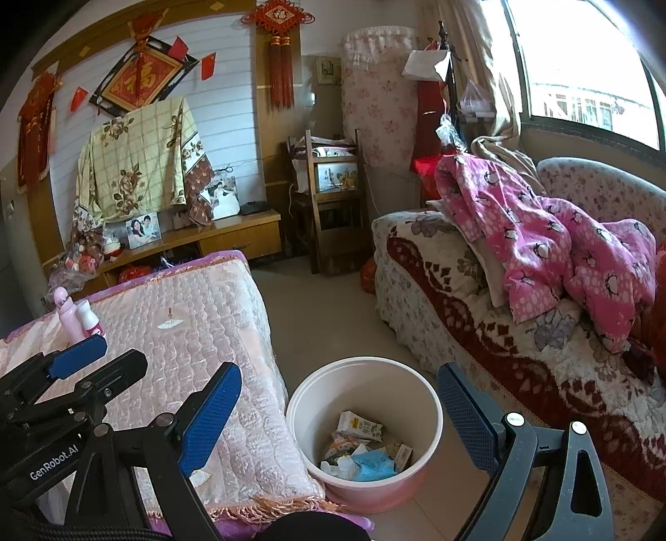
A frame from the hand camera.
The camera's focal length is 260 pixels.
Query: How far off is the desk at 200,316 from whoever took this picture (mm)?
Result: 518 mm
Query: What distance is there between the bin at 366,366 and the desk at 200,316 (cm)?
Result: 37.7 cm
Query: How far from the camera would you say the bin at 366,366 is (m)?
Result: 0.496 m
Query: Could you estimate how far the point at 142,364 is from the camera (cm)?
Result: 11.9 cm
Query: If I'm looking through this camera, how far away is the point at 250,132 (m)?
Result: 1.478 m
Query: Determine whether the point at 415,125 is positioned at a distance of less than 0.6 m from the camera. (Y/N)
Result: N
